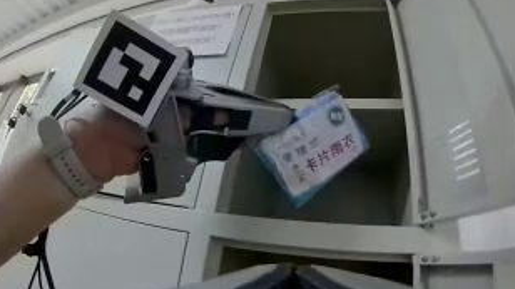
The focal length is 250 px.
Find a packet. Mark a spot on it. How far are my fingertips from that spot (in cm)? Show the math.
Where the fingertips would meet: pixel (273, 261), depth ≈ 10.7 cm
Packet: pixel (310, 151), depth ≈ 27.2 cm
Forward = object depth - fingertip depth = 27.2 - 10.7 = 16.5 cm
Right of the fingertips ≈ 2.9 cm
Down from the fingertips ≈ -4.4 cm
Straight-line distance = √(forward² + right² + down²) = √(16.5² + 2.9² + (-4.4)²) = 17.3 cm
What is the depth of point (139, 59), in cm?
15.7
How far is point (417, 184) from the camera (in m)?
0.278
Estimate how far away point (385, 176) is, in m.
0.692
